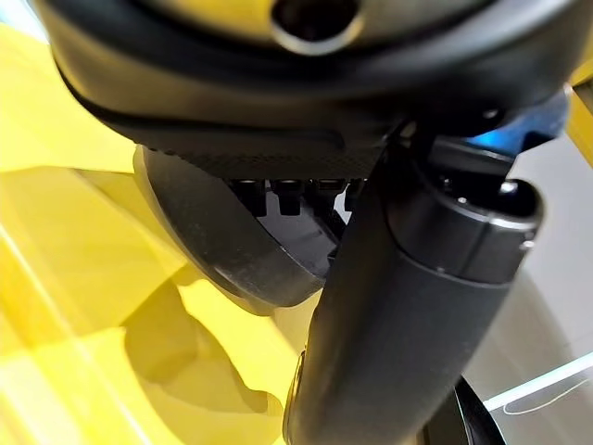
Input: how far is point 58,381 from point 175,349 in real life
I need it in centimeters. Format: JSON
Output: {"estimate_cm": 3.9}
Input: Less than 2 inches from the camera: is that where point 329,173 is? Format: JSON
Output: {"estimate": false}
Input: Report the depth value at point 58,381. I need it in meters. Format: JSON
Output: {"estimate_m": 0.087}
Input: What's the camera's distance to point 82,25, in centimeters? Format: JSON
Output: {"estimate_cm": 3.9}
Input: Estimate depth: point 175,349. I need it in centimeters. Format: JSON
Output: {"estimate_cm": 11.8}
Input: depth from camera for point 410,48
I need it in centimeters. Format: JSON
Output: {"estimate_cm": 4.4}
